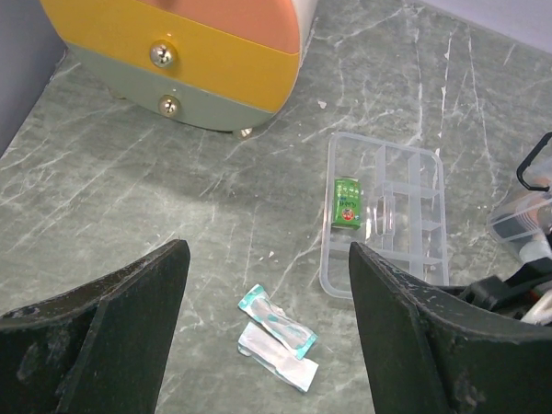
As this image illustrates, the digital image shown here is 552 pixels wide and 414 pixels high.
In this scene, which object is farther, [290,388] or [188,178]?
[188,178]

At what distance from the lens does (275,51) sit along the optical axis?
0.944 ft

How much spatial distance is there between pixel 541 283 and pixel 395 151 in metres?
0.314

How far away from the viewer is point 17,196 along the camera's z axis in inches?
14.97

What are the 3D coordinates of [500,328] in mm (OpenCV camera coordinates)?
(42, 23, 65)

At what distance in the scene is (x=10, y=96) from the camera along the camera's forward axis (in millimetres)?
412

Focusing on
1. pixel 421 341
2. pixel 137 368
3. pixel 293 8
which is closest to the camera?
pixel 421 341

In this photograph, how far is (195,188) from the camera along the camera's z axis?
0.421 meters

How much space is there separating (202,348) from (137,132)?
0.258 meters

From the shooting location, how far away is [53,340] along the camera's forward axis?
6.3 centimetres

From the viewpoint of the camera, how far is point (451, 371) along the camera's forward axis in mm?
63

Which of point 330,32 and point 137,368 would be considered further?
point 330,32

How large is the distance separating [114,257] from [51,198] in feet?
0.308

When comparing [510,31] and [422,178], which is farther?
[510,31]

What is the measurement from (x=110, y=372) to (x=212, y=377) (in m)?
0.306

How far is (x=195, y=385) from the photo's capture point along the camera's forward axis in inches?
13.95

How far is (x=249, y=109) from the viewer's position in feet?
1.203

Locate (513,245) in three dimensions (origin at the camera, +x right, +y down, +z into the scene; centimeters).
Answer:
(31.2, 5.0, 46.2)

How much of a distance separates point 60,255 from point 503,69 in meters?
0.703

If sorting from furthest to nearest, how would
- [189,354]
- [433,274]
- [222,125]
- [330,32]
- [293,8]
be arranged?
[330,32]
[433,274]
[222,125]
[189,354]
[293,8]

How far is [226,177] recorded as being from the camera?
0.433 m

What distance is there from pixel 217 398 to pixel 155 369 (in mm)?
278

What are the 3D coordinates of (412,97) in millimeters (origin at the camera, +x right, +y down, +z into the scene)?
(204, -163, 532)
